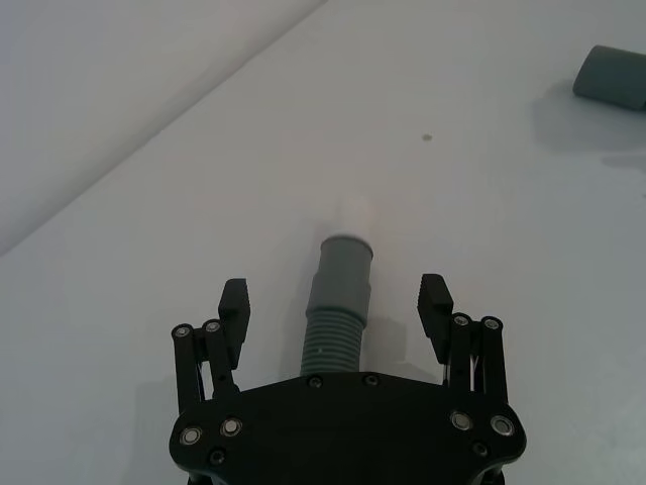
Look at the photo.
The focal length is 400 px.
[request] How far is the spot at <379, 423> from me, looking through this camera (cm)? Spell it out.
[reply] Ten centimetres.
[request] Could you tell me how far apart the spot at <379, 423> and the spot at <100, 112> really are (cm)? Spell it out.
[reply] Twenty-six centimetres.
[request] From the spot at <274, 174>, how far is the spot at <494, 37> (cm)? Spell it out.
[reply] Twenty-four centimetres.
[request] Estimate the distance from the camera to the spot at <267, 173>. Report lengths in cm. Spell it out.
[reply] Twenty-four centimetres.
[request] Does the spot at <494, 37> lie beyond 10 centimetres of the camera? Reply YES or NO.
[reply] YES.
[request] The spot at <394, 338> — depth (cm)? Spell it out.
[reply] Seventeen centimetres.
